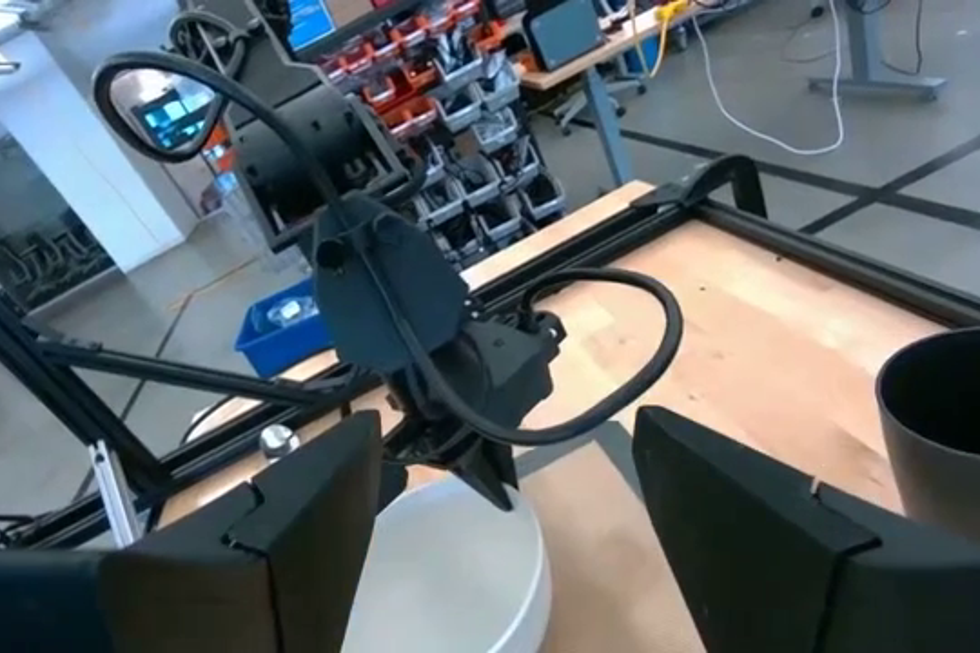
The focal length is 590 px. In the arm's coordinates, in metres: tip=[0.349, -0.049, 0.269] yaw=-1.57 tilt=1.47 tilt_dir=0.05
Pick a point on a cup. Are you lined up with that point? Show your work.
Cup: pixel (951, 380)
Going straight down, the gripper lands: below the picture
Gap right in the picture: about 0.161 m
Gap up in the picture: about 0.134 m
Picture right, in the arm's axes = (cos(yaw), sin(yaw)) = (cos(-1.57), sin(-1.57)) = (0.001, -1.000)
Picture up, in the arm's axes = (-sin(yaw), cos(yaw)) = (1.000, 0.001)
Move = gap right * picture right + gap up * picture up = 0.161 * (0.001, -1.000) + 0.134 * (1.000, 0.001) = (0.134, -0.161) m
Target = tip + move = (0.349, -0.049) + (0.134, -0.161) = (0.483, -0.210) m
Distance to move = sqrt(0.134^2 + (-0.161)^2) = 0.209 m
Lined up (within 0.02 m)? 0.209 >= 0.02, so no
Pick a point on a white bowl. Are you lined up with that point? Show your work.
White bowl: pixel (456, 574)
Going straight down, the gripper lands: below the picture
Gap right in the picture: about -0.124 m
Gap up in the picture: about 0.199 m
Picture right, in the arm's axes = (cos(yaw), sin(yaw)) = (cos(-1.57), sin(-1.57)) = (0.001, -1.000)
Picture up, in the arm's axes = (-sin(yaw), cos(yaw)) = (1.000, 0.001)
Move = gap right * picture right + gap up * picture up = -0.124 * (0.001, -1.000) + 0.199 * (1.000, 0.001) = (0.199, 0.124) m
Target = tip + move = (0.349, -0.049) + (0.199, 0.124) = (0.548, 0.075) m
Distance to move = sqrt(0.199^2 + 0.124^2) = 0.234 m
Lined up (within 0.02 m)? 0.234 >= 0.02, so no
